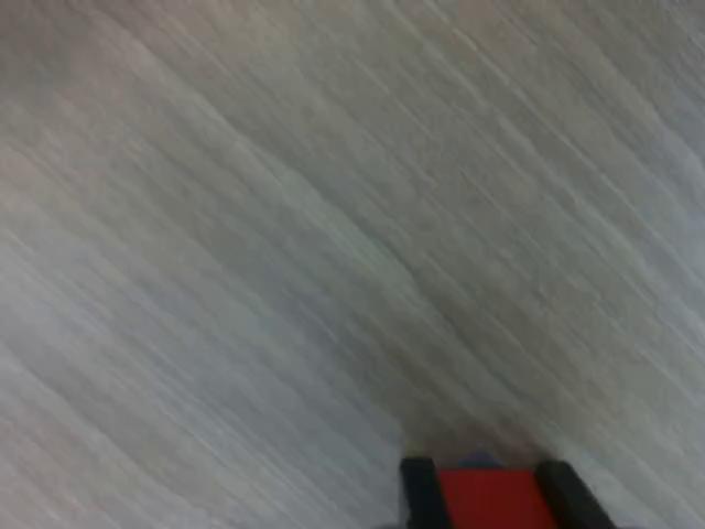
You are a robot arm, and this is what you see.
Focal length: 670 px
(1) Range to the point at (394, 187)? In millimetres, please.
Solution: 147 mm
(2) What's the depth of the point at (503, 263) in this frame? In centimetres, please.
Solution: 14.9 cm
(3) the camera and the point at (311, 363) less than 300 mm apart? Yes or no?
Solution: yes
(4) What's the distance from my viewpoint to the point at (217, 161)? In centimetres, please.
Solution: 15.0 cm
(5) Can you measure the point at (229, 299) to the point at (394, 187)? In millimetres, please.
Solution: 47 mm
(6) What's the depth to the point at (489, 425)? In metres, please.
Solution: 0.161 m
